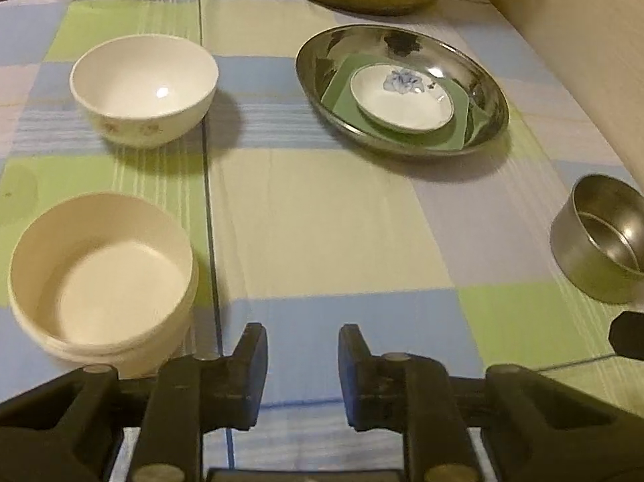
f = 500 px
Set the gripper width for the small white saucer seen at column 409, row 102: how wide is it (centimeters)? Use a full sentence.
The small white saucer seen at column 409, row 102 measures 10.7 centimeters across.
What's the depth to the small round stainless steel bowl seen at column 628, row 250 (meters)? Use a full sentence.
The small round stainless steel bowl seen at column 628, row 250 lies at roughly 0.415 meters from the camera.
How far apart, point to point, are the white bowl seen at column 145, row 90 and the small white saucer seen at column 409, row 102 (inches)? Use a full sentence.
The white bowl seen at column 145, row 90 and the small white saucer seen at column 409, row 102 are 10.3 inches apart.
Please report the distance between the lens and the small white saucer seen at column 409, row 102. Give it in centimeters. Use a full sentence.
The small white saucer seen at column 409, row 102 lies at roughly 49.9 centimeters from the camera.
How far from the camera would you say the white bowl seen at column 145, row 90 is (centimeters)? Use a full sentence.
The depth of the white bowl seen at column 145, row 90 is 42.9 centimeters.
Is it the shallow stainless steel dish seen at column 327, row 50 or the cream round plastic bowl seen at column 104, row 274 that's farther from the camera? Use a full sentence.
Of the shallow stainless steel dish seen at column 327, row 50 and the cream round plastic bowl seen at column 104, row 274, the one sitting further away is the shallow stainless steel dish.
